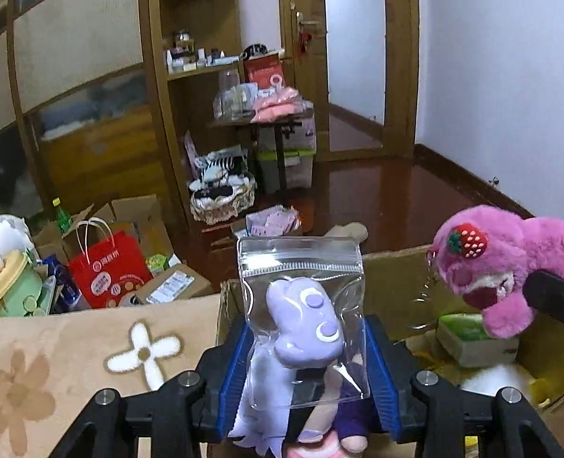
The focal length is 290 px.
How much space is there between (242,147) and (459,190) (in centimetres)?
129.4

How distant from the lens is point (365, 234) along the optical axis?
1.11 m

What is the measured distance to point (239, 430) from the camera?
0.384ft

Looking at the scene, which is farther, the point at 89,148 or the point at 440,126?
the point at 440,126

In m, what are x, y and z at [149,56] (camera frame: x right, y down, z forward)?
(-0.508, -0.653, 0.875)

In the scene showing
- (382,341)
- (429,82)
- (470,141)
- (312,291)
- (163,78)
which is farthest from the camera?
(429,82)

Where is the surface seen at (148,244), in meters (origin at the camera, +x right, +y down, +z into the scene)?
(-0.490, 0.050, 0.992)

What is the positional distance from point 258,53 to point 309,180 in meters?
0.76

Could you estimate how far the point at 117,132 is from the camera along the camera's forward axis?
3.537ft

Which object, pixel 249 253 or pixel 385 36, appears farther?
pixel 385 36

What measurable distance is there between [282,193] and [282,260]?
46.52 inches

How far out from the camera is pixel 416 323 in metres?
0.24

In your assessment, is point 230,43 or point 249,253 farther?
point 230,43

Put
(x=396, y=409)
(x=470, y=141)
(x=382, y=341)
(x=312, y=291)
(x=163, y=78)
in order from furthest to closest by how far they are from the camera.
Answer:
1. (x=470, y=141)
2. (x=163, y=78)
3. (x=312, y=291)
4. (x=382, y=341)
5. (x=396, y=409)

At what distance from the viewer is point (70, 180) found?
111.6 cm

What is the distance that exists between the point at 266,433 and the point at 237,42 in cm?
141.3

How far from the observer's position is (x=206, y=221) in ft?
3.73

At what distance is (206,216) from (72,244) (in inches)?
21.01

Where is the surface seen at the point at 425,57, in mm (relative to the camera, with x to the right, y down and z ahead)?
(949, -1208, 1585)

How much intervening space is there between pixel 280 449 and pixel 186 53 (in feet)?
4.36

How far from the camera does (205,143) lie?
1.32 metres

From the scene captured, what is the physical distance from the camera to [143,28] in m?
0.81

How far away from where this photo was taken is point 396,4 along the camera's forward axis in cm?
136.9
